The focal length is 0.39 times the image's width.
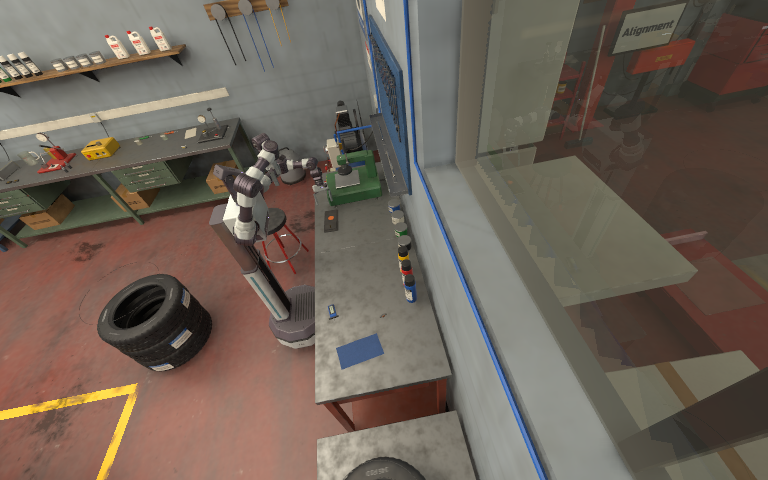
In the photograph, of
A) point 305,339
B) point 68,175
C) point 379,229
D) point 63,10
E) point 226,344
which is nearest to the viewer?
point 379,229

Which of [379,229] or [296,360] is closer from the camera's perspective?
[379,229]

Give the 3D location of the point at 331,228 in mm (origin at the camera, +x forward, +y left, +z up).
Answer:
(2396, 398, 87)

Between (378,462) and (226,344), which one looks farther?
(226,344)

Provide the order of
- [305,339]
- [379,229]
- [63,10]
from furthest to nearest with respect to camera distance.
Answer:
[63,10] > [305,339] > [379,229]

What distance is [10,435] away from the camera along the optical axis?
8.271 feet

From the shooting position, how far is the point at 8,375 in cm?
289.6

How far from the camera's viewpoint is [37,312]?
11.075 feet

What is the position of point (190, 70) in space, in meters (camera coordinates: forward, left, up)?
(3.623, 2.219, 1.944)

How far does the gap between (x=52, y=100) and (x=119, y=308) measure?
2.857 metres

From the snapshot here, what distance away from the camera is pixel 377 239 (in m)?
2.280

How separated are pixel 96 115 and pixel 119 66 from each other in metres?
0.713

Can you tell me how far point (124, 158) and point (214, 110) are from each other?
45.53 inches

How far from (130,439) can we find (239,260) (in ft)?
5.606

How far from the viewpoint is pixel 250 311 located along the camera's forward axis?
3036mm

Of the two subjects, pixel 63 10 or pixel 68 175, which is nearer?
pixel 63 10

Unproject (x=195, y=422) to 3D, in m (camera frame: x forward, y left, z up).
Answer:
(2.409, 1.437, -1.392)

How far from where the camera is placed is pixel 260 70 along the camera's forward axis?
12.238 feet

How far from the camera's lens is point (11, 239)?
405.1 cm

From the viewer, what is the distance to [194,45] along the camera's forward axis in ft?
11.354

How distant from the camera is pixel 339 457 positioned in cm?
161.0

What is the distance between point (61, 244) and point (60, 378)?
7.274ft

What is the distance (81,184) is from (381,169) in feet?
14.638
